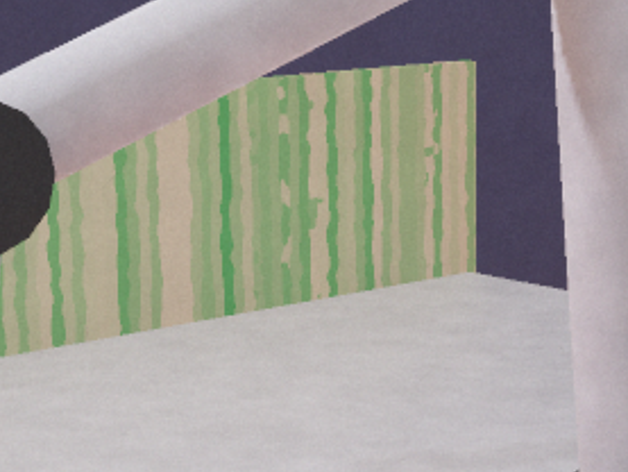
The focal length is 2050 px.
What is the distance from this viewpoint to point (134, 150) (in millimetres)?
2412

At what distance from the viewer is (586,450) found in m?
1.282

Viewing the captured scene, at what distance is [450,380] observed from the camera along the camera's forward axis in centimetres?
218.0

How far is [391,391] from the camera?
2.136 m

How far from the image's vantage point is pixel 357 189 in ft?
8.663
